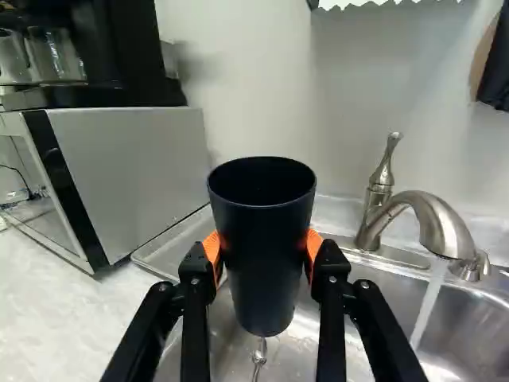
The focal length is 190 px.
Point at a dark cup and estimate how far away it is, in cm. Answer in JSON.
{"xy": [262, 195], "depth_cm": 18.4}
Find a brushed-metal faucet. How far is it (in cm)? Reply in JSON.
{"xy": [446, 236], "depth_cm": 20.5}
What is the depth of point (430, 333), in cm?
38.5
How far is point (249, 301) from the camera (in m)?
0.15
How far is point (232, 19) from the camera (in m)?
0.47
